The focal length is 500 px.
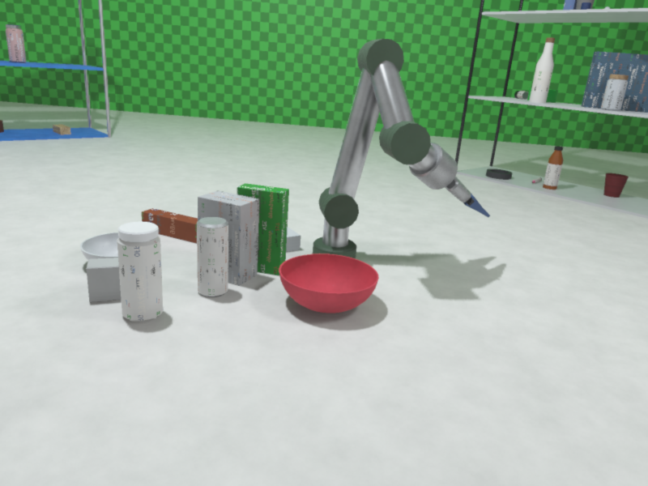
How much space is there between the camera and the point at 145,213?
3.811 feet

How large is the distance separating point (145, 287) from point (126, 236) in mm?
85

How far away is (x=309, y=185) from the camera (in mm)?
1749

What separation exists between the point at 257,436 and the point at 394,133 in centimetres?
54.1

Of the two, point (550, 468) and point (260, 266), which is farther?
point (260, 266)

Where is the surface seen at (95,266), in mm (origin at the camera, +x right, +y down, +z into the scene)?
(-374, 38, 818)

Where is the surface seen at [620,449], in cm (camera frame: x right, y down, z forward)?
(34.6, 24.2, 58.5)

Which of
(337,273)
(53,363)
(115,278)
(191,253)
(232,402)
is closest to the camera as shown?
(232,402)

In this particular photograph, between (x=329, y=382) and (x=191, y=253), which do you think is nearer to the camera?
(x=329, y=382)

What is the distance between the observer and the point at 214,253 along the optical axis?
33.38 inches

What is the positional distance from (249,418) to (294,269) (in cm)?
37.0

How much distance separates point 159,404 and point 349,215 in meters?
0.559

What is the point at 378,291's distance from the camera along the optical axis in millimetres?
955

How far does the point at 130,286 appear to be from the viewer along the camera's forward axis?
0.754 metres

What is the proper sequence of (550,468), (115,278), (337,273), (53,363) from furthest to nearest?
(337,273), (115,278), (53,363), (550,468)

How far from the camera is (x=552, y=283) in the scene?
3.455 feet

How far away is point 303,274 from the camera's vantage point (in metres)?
0.934

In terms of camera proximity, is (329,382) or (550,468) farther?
(329,382)

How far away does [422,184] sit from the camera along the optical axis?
1900 mm

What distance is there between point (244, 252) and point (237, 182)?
2.719 feet

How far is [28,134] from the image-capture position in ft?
7.373

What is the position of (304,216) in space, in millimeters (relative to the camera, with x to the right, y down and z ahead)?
(-55, -73, 1384)

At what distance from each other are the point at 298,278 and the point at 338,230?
176mm
